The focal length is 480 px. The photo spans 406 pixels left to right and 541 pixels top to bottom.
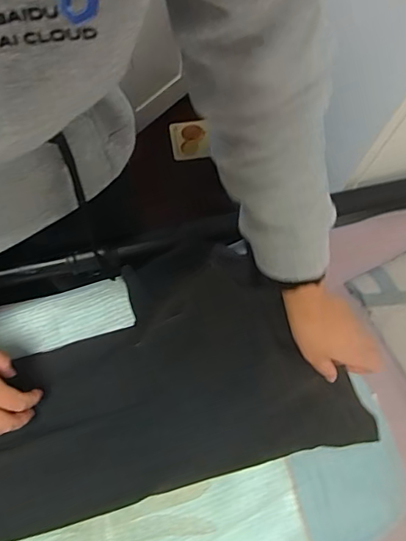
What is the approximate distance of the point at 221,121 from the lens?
37.5 cm

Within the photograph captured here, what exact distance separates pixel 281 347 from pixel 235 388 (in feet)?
0.26

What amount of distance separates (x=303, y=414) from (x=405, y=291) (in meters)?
0.26

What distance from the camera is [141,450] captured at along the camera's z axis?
566mm

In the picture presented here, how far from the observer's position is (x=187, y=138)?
160.4cm

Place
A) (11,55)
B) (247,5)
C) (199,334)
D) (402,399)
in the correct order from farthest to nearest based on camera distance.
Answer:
(402,399)
(199,334)
(247,5)
(11,55)

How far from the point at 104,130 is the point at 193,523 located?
0.48 meters

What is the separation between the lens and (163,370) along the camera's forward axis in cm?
59.2

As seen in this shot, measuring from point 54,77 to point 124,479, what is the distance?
18.82 inches

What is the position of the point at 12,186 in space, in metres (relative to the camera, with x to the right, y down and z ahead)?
(-0.176, -0.076, 0.430)

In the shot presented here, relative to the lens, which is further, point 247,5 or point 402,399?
point 402,399

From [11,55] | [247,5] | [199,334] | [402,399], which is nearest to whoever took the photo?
[11,55]

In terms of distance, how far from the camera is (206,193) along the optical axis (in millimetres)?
1573

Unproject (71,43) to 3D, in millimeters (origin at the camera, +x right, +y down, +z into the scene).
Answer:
(-60, -102, 216)

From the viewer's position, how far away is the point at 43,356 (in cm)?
61.1

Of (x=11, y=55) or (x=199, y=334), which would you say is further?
(x=199, y=334)

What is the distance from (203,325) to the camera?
1.960 feet

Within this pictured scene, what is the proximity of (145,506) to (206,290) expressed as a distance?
275mm

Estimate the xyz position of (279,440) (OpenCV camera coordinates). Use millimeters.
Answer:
(90, 207, 589)

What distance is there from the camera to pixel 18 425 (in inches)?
20.47

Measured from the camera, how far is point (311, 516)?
62.9 centimetres

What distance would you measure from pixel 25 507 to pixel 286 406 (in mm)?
341
